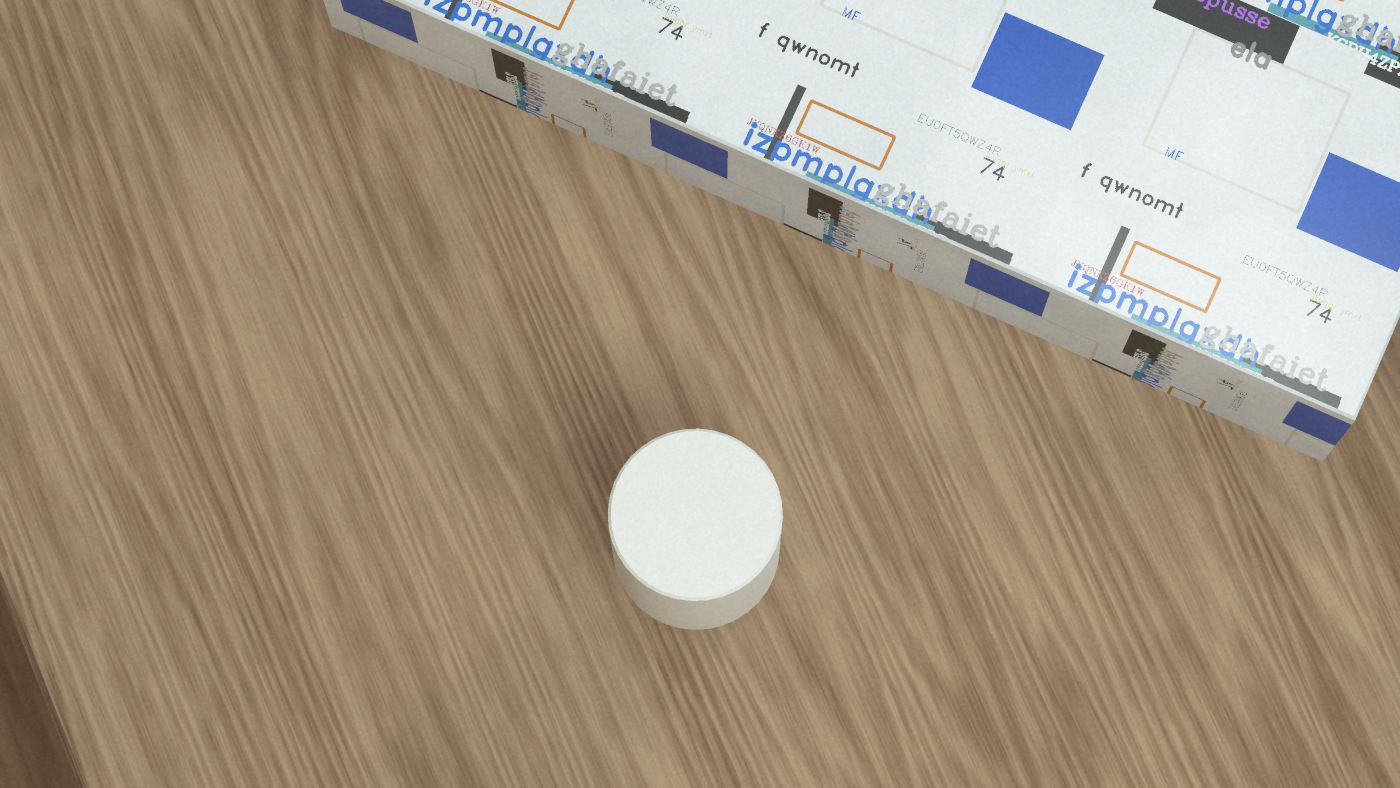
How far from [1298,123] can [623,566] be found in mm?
209

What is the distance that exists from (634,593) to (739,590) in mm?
40

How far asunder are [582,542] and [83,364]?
0.14 metres

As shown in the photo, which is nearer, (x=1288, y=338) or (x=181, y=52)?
(x=1288, y=338)

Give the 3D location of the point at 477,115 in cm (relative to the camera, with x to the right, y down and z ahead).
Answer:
(-6.1, -7.6, 109.0)

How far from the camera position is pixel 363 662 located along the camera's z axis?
106.0 centimetres

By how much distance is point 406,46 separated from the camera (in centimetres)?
107.9

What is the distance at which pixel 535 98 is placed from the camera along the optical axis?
1.07 m

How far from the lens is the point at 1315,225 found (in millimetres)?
1024

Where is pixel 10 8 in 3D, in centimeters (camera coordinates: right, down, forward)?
(-19.0, -10.6, 109.7)

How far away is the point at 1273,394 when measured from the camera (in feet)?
3.36

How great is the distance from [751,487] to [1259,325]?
136 mm

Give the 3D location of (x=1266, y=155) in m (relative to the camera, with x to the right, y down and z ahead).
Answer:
(0.146, -0.062, 1.028)

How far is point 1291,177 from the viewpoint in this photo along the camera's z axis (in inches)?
40.42

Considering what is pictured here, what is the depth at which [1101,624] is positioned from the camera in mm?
1061

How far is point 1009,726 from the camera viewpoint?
3.463ft

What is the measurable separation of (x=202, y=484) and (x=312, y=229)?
7.6 centimetres

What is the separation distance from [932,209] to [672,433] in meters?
0.09

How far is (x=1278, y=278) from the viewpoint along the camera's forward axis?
102.1cm
